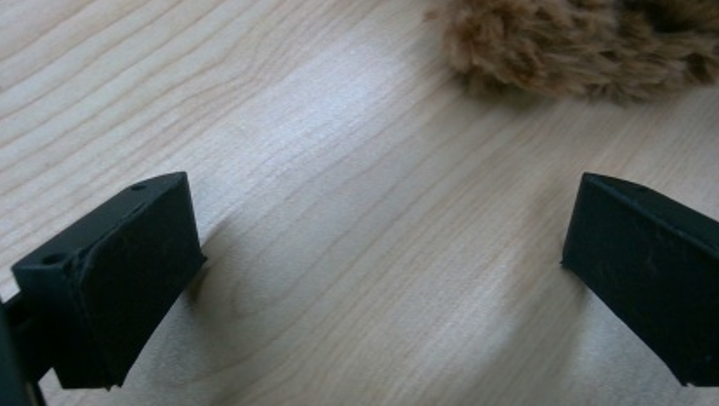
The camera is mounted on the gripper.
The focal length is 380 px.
Would the surface at [35, 243] be more than 40 millimeters from the camera in this shot?
yes
Could you figure out which of the surface at [188, 349] and the surface at [422, 47] is farther away?
surface at [422, 47]
Does the surface at [157, 59] lie beyond 200 millimeters of the camera?
no
